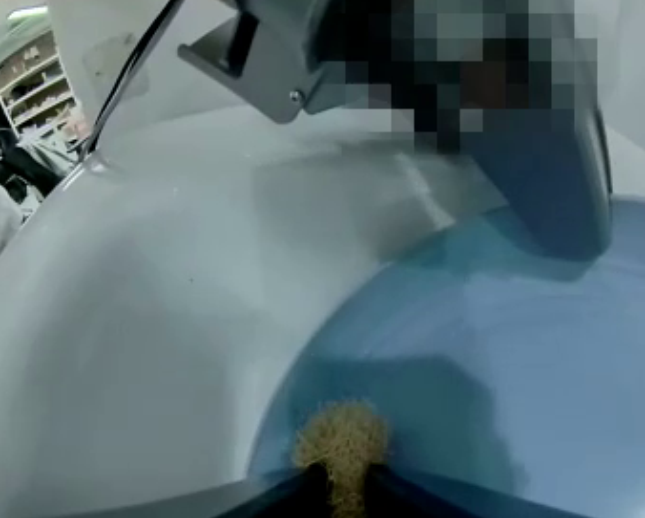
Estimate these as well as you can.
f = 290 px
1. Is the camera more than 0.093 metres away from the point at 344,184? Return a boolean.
True
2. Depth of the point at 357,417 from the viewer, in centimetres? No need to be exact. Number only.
10
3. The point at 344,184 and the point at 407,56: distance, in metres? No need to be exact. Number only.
0.08
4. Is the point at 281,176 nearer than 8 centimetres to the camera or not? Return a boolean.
False
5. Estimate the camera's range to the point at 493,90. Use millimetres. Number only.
59
